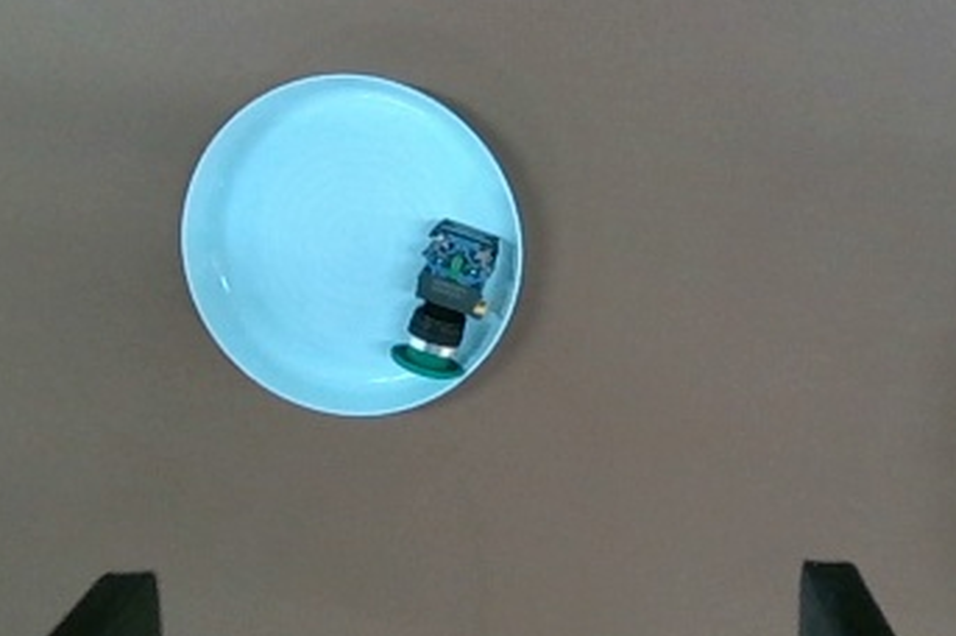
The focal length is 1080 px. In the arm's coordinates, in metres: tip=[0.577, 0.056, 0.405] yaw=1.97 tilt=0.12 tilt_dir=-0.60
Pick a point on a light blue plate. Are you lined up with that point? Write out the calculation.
Light blue plate: pixel (319, 191)
Where the gripper would land: (617, 172)
Offset right in the image ≈ -0.163 m
Offset up in the image ≈ -0.010 m
Image right, in the arm's axes = (cos(yaw), sin(yaw)) = (cos(1.97), sin(1.97)) = (-0.389, 0.921)
Image up, in the arm's axes = (-sin(yaw), cos(yaw)) = (-0.921, -0.389)
Move = offset right * image right + offset up * image up = -0.163 * (-0.389, 0.921) + (-0.010) * (-0.921, -0.389) = (0.073, -0.146) m
Target = tip + move = (0.577, 0.056) + (0.073, -0.146) = (0.650, -0.090) m
Distance to move = sqrt(0.073^2 + (-0.146)^2) = 0.163 m
Lined up (within 0.02 m)? 0.163 >= 0.02, so no
